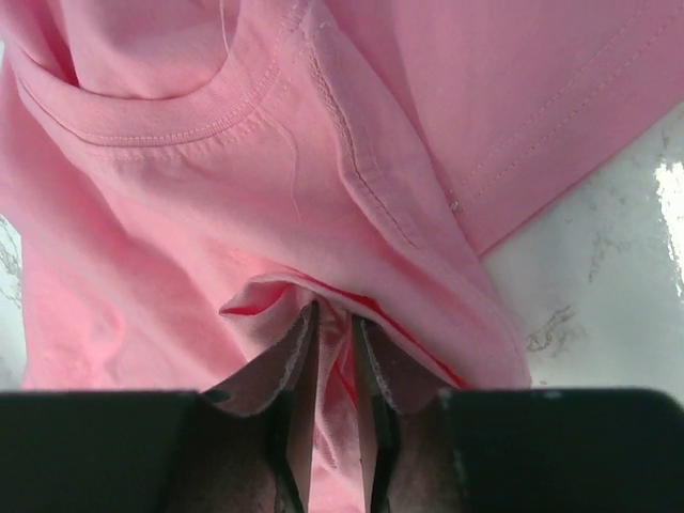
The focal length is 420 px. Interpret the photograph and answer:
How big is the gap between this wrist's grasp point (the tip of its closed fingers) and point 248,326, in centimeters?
3.4

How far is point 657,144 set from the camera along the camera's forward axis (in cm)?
10.7

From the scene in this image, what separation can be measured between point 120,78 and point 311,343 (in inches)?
4.27

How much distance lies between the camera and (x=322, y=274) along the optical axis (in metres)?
0.131

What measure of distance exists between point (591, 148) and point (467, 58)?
0.143 feet

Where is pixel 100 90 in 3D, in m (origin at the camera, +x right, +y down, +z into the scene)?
(-0.082, -0.058, 0.143)

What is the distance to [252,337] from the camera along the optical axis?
0.159m

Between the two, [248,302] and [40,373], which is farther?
[40,373]

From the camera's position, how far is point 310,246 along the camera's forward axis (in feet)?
0.430

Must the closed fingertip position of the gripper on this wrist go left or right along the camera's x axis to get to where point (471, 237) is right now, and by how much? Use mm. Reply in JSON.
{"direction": "right", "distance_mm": 45}

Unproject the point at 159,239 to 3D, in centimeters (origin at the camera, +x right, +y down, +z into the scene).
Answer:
(-8.0, -0.8, 18.6)

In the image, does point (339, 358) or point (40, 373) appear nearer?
point (339, 358)

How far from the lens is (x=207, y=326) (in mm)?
194

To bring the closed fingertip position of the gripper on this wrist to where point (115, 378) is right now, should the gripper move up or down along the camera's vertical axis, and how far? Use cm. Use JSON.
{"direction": "down", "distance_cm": 5.5}

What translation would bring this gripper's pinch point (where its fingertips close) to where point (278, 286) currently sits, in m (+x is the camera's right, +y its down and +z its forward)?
(-0.020, -0.010, 0.003)

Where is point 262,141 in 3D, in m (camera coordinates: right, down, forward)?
(-0.026, -0.038, 0.137)

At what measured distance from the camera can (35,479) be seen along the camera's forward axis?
30 mm

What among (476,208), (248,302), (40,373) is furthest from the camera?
(40,373)

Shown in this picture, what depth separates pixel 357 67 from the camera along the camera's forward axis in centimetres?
12.1

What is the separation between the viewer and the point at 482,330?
125mm

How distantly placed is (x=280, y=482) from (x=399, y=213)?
8.3 centimetres

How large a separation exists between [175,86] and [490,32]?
9.9 cm

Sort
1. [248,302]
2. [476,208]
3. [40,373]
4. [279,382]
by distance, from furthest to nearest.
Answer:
[40,373] → [248,302] → [476,208] → [279,382]

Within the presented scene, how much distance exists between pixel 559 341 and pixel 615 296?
2.2cm

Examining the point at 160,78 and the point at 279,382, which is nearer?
the point at 279,382

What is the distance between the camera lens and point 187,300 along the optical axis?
0.194 meters

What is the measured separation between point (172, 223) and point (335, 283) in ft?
0.267
